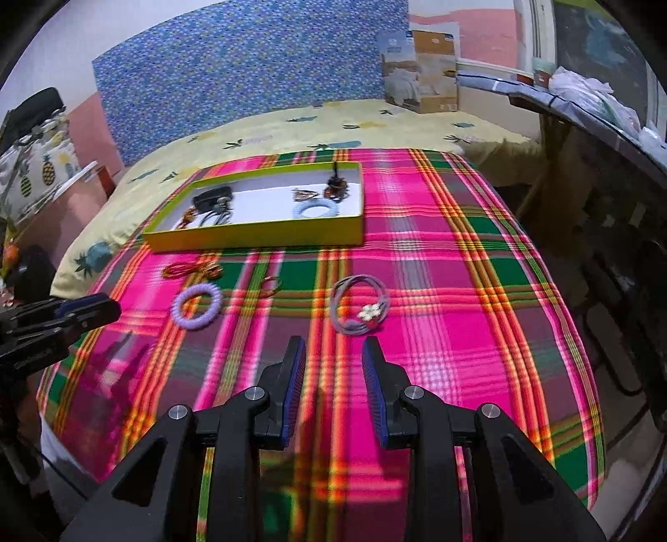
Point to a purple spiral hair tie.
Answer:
(196, 311)

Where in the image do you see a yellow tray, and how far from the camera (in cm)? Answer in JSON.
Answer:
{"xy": [259, 240], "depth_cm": 25.6}

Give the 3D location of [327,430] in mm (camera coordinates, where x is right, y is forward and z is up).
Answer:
(-3, 134, -90)

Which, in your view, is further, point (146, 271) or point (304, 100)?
point (304, 100)

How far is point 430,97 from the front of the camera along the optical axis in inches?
42.60

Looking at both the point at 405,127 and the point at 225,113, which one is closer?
the point at 405,127

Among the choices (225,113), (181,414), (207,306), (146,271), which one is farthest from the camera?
(225,113)

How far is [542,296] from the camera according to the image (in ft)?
0.605

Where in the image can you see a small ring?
(271, 284)

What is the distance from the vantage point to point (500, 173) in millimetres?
737

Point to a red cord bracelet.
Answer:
[190,267]

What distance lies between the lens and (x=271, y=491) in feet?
0.353

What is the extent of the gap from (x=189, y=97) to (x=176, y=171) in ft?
2.292

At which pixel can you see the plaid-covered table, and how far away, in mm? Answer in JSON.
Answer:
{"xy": [480, 292], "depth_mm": 199}

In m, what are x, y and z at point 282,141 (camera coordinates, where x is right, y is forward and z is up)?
(-0.181, 0.832, 0.509)

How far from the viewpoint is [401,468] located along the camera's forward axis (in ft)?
0.369

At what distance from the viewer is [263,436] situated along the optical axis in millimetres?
64

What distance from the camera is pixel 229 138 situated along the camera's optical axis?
0.993m

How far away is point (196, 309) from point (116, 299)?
138 millimetres

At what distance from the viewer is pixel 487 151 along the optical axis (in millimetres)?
695

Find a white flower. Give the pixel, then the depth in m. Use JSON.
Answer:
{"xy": [364, 314], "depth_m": 0.181}

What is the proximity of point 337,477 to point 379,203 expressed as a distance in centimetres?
28.8

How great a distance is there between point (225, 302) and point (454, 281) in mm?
206
